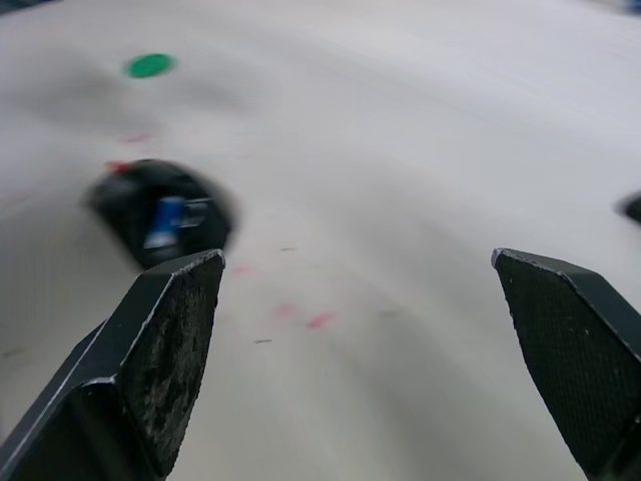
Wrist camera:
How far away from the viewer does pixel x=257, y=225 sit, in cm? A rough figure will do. It's roughly 24 cm from the lens.
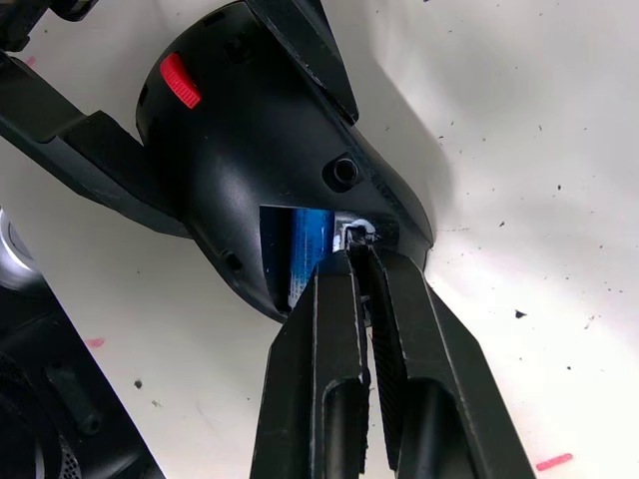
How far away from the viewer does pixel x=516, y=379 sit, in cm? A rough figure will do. It's roughly 12 cm from the lens.
